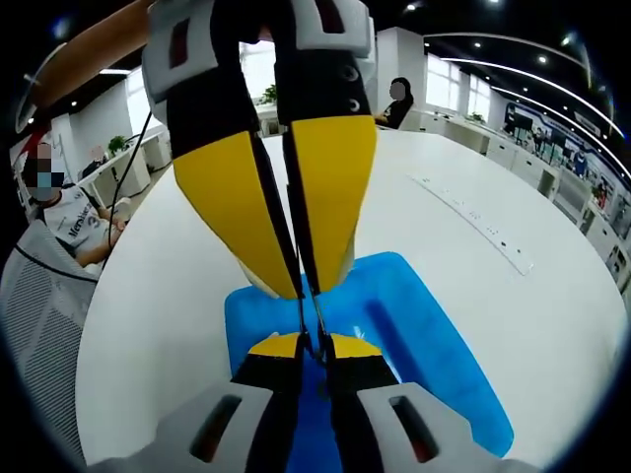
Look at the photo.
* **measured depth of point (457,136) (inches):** 84.8
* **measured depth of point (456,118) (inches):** 93.3
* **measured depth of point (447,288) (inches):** 6.9
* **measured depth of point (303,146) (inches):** 1.8
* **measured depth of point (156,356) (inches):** 4.8
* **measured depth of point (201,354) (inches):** 5.2
